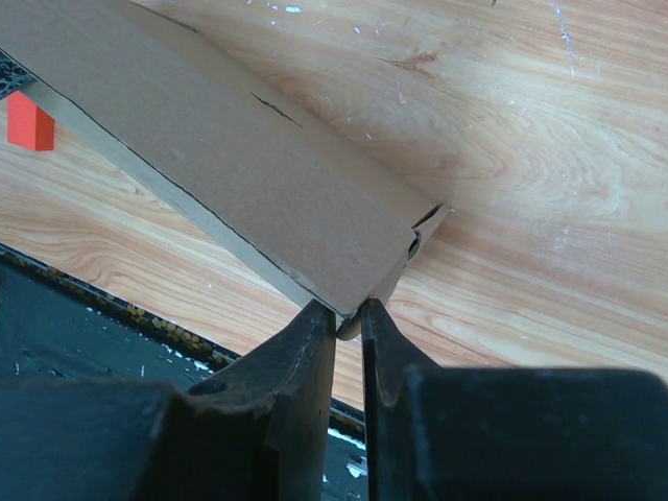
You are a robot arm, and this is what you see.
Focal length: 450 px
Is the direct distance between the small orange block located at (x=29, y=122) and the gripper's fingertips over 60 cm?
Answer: No
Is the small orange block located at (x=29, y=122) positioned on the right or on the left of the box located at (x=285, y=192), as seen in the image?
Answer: Left
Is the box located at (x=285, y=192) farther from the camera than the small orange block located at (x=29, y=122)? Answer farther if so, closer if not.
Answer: Closer
